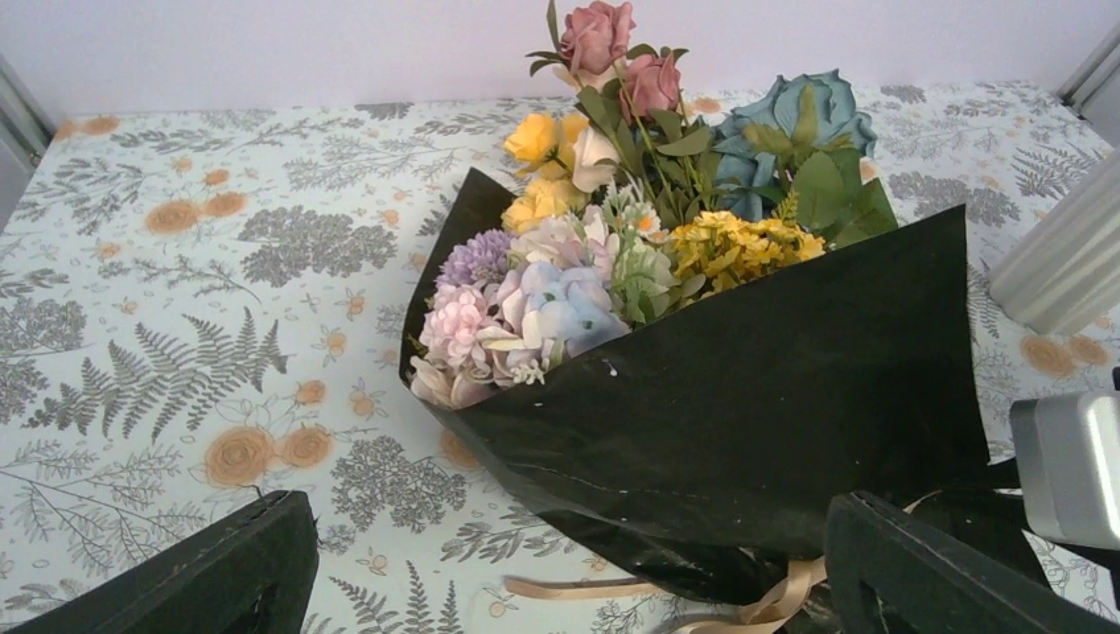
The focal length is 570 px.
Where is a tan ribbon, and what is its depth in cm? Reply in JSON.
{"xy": [771, 604], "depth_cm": 29.6}
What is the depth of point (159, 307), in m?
0.418
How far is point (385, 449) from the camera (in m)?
0.367
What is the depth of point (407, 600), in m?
0.316
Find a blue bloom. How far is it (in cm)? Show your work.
Pixel: (565, 293)
Endpoints: (539, 318), (603, 286)
Span in pixels = sqrt((603 - 539)**2 + (318 - 286)**2) = 72 px
Real span ~ 3.2 cm
Distance = focal length * real span / span in pixels = 570 * 3.2 / 72 = 25.3 cm
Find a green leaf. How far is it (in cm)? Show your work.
Pixel: (694, 144)
Endpoints: (668, 155), (711, 135)
Span in pixels = sqrt((711 - 668)**2 + (155 - 135)**2) = 47 px
Real span ~ 3.1 cm
Distance = focal length * real span / span in pixels = 570 * 3.1 / 47 = 37.6 cm
